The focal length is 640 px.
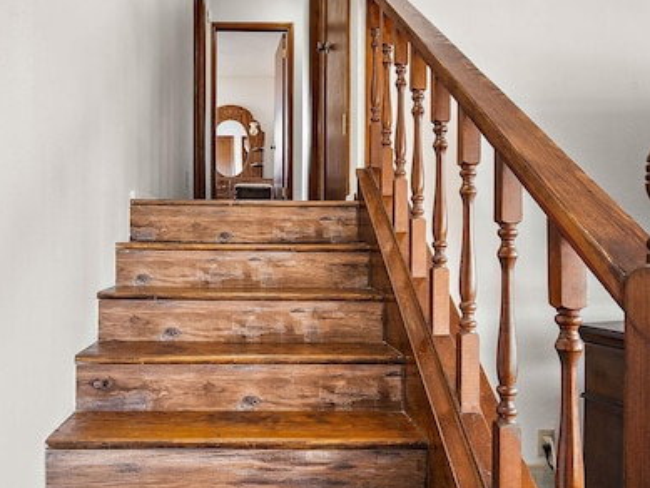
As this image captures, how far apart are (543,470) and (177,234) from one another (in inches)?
64.3

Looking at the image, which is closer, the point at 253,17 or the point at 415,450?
the point at 415,450

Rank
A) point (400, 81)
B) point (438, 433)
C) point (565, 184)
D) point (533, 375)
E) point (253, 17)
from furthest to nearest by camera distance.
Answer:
point (253, 17)
point (533, 375)
point (400, 81)
point (438, 433)
point (565, 184)

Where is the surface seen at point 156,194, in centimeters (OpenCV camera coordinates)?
(-87, -26, 325)

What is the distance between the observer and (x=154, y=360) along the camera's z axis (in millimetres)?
1697

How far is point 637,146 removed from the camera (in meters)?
2.62

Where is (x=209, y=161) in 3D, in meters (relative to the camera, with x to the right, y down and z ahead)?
(-1.21, -0.87, 6.62)

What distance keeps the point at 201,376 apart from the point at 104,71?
1043 mm

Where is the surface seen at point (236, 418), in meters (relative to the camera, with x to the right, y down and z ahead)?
(-0.23, 0.45, 1.64)

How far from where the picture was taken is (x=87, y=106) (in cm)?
181

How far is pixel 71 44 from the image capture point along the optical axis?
5.34ft

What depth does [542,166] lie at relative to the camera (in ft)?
3.42

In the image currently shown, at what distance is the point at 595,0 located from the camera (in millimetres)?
2587

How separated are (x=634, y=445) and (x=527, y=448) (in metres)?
1.83

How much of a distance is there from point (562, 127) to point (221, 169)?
31.0 feet

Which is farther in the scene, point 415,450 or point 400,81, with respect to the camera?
point 400,81

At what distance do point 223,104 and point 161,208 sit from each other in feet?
27.4

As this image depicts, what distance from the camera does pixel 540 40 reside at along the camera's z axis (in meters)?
2.58

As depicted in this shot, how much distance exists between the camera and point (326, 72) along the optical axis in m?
3.67

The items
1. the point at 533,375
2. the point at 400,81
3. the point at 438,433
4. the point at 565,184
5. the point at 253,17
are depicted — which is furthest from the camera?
the point at 253,17

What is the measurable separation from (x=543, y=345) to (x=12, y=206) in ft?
6.59

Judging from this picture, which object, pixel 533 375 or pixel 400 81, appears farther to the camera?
pixel 533 375

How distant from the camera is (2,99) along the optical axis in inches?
45.5
